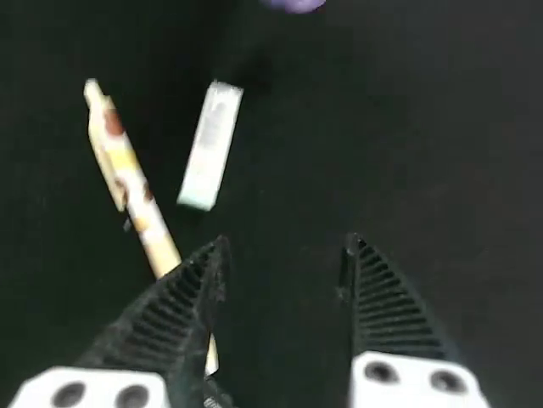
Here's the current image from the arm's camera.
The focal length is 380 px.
1. is the pen near (128,180) further away than 4 inches from cam
yes
2. What's the distance between the pen near (128,180) and the surface at (407,257)?
approx. 6.7 inches
3. How far is it from the surface at (193,326) over to the surface at (499,256)?
approx. 9.5 inches
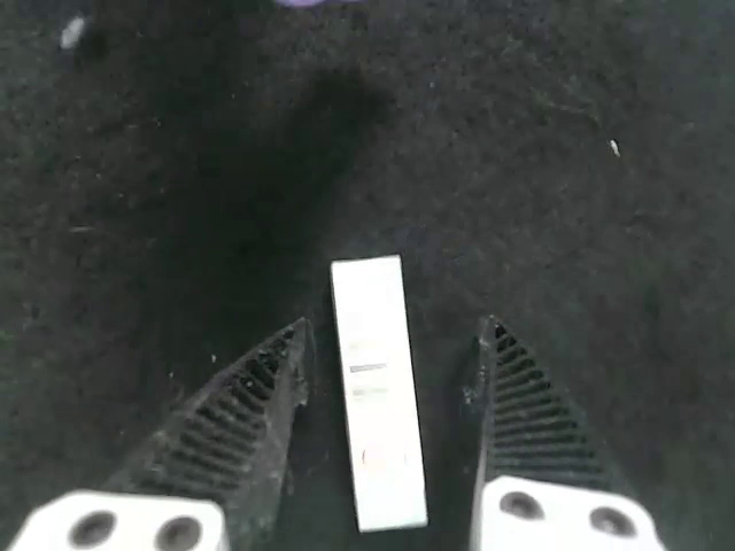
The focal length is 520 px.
4. is the small white rectangular eraser near (374,390) further away than 9.3 inches from cam
no
5. What's the distance between the small white rectangular eraser near (374,390) and the black cloth-covered table near (574,138)?
approx. 3.6 inches
6. How far is it from the surface at (141,303) over to the surface at (472,23)?
approx. 4.8 inches
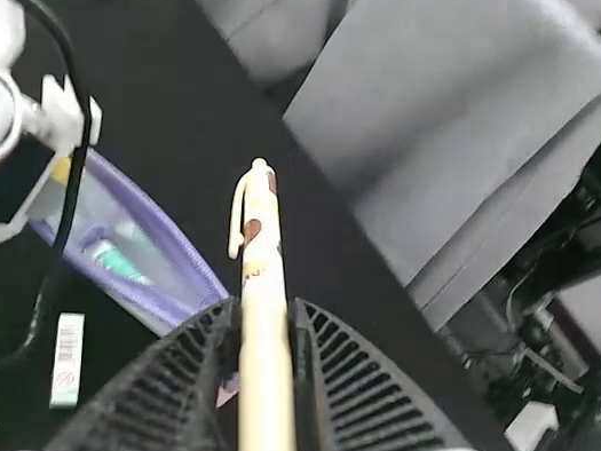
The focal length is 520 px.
7. is the surface at (342,243) further away than 10 inches from cam
yes
8. What's the distance between the surface at (254,133) and the surface at (389,143)?
approx. 5.9 inches
9. How far is it from the surface at (174,40) over to the surface at (223,119)?
approx. 4.1 inches
